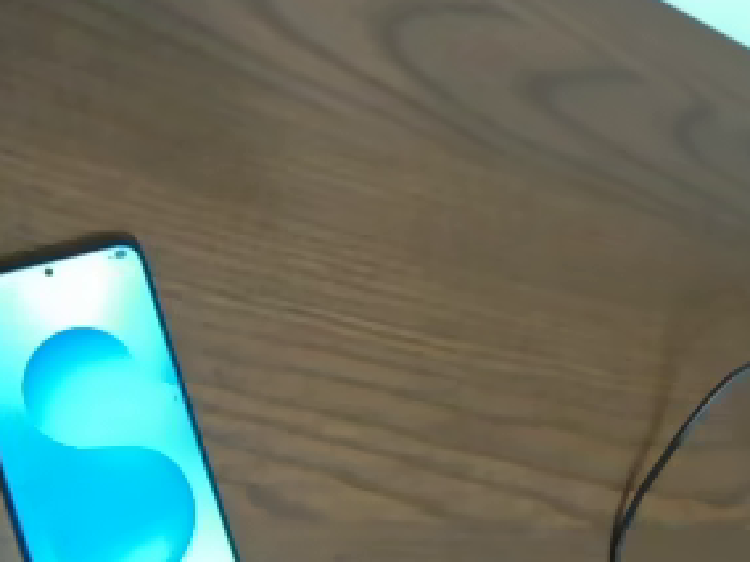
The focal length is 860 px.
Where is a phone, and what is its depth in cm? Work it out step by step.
Position in the image: (69, 368)
Edges: (3, 489), (197, 428)
Size in pixels = √((197 - 3)² + (489 - 428)²) = 203 px
True size ≈ 7.3 cm
Depth = focal length · true size / size in pixels = 860 · 7.3 / 203 = 30.9 cm
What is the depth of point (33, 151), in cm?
33.2
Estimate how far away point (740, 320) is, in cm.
57.7
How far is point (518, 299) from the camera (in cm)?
46.5
